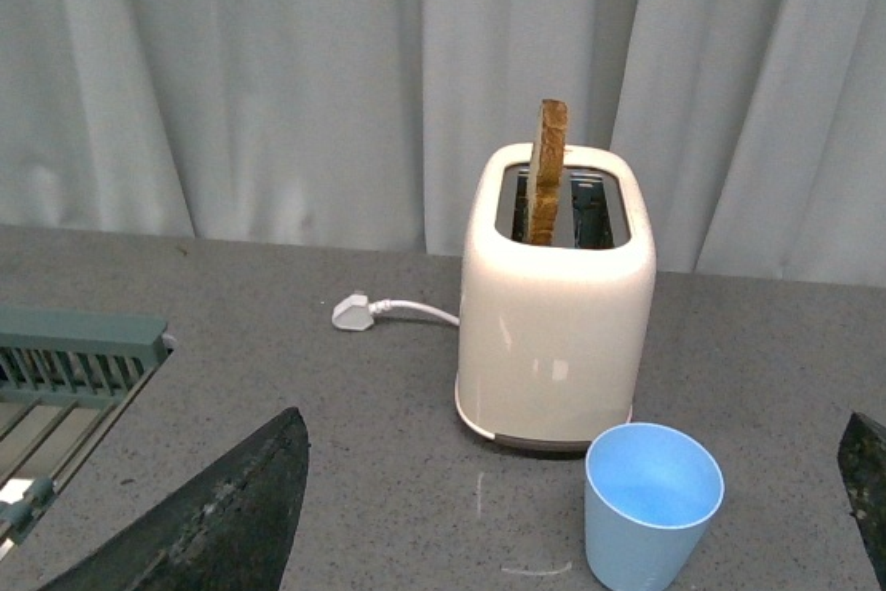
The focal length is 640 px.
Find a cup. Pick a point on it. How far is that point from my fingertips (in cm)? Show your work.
Where the fingertips would meet: pixel (574, 432), depth: about 10.2 cm
Cup: pixel (655, 483), depth: about 40.9 cm
Ahead = object depth - fingertip depth = 40.9 - 10.2 = 30.7 cm
Right of the fingertips: about 8.3 cm
Down from the fingertips: about 8.9 cm
Straight-line distance = sqrt(ahead^2 + right^2 + down^2) = sqrt(30.7^2 + 8.3^2 + 8.9^2) = 33.0 cm
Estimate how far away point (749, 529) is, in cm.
43.6
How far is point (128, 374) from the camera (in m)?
0.582
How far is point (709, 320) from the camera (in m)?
0.647
